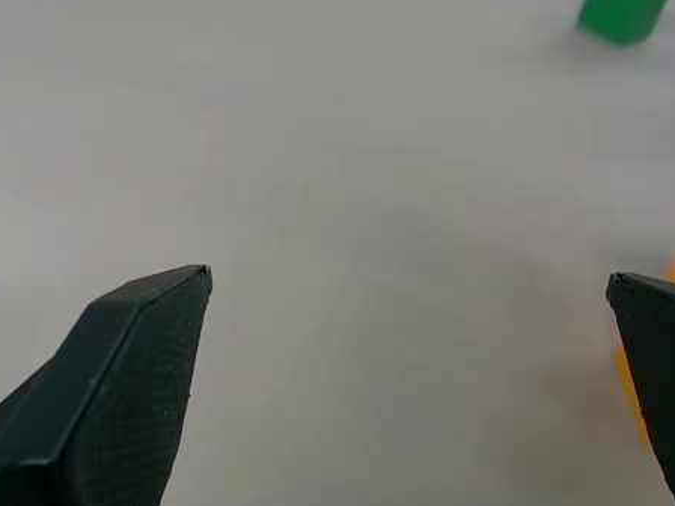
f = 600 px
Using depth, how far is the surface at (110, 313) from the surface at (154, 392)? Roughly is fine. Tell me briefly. The distance is about 1 cm.
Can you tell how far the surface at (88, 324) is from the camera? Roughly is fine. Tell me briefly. About 7 cm from the camera.
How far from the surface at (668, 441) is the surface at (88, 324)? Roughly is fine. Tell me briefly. Straight line: 8 cm.
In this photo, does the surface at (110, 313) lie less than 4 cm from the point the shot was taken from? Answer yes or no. no
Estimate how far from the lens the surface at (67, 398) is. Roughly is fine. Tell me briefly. Roughly 6 cm from the viewpoint.
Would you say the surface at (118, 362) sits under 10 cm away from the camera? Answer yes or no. yes
